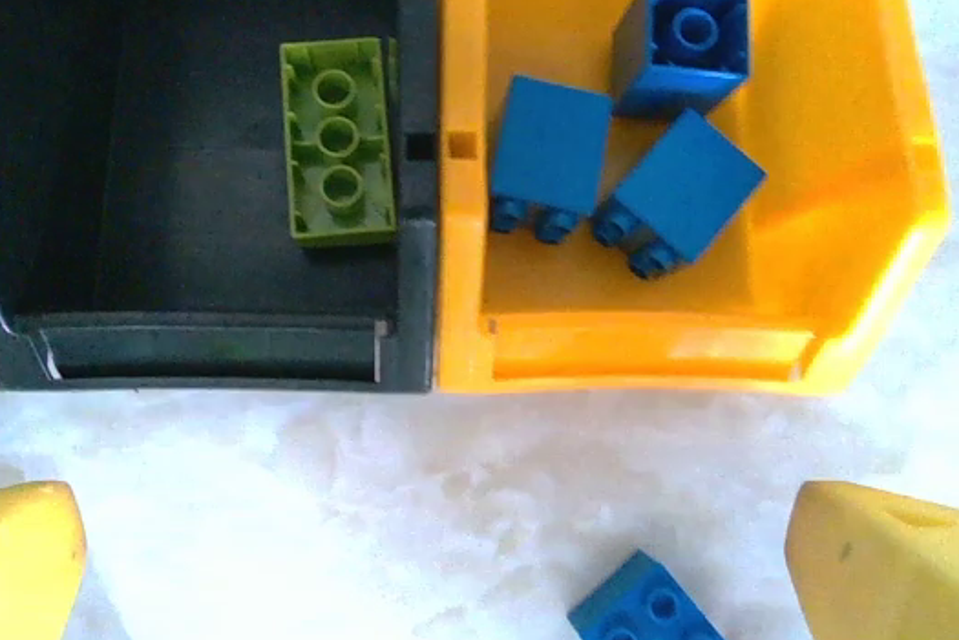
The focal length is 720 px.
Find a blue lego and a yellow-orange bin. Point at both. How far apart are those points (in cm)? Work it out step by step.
Blue lego: at (647, 624), depth ≈ 20.4 cm
Yellow-orange bin: at (653, 350), depth ≈ 20.0 cm
Offset in the image plane ≈ 7.9 cm
Depth offset = 20.4 - 20.0 = 0.4 cm
Total distance = sqrt(offset in the image plane^2 + depth offset^2) = sqrt(7.9^2 + 0.4^2) = 7.9 cm
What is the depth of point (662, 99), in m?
0.229
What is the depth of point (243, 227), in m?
0.239
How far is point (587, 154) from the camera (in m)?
0.214
